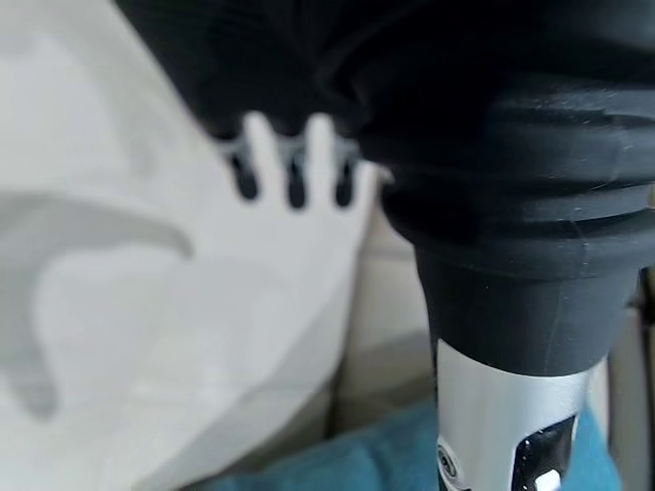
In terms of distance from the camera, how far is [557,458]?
83 millimetres

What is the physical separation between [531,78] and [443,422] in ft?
0.29

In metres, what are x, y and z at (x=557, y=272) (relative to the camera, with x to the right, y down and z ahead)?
(0.042, 0.002, 0.061)

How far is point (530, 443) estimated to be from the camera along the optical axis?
80 millimetres

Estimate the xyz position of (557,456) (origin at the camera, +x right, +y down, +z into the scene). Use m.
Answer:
(0.057, 0.050, 0.083)

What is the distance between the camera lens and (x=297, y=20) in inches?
2.42

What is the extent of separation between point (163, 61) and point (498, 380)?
0.374ft

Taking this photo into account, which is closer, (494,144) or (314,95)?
(494,144)

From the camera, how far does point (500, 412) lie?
80 mm

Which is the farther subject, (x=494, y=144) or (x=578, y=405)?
(x=578, y=405)

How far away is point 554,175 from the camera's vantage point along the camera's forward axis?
0.179ft

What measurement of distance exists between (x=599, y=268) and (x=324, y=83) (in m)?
0.07

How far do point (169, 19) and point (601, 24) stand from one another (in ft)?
0.26

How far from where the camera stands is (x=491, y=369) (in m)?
0.08

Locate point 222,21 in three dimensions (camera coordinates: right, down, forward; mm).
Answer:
(-23, -50, 66)

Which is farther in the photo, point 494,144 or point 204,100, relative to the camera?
point 204,100

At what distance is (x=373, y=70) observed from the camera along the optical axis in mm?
61

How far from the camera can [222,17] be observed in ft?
0.22

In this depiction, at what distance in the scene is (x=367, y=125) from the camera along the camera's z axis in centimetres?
6.9

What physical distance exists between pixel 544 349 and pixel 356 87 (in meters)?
0.07
